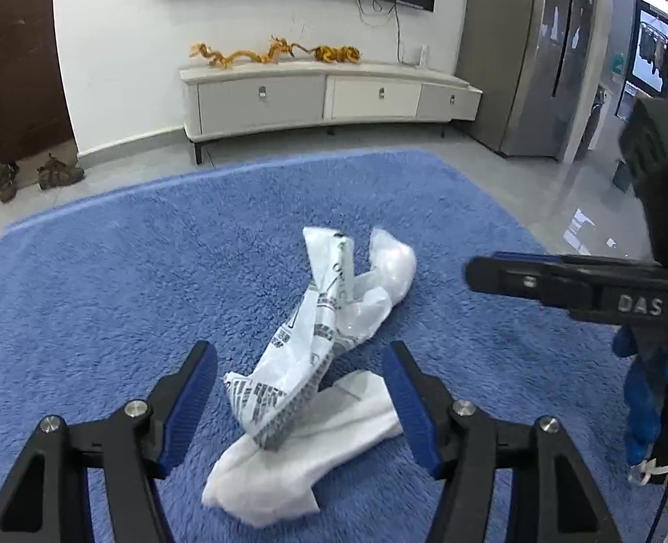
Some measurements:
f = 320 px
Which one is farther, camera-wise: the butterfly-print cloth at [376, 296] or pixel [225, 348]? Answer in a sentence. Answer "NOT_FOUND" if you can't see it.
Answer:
NOT_FOUND
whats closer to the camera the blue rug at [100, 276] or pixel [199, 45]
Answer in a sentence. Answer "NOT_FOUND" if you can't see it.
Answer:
That's the blue rug at [100, 276].
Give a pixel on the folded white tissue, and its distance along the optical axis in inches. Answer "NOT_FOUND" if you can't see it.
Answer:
[285, 471], 4.6 inches
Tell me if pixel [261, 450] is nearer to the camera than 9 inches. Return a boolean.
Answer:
True
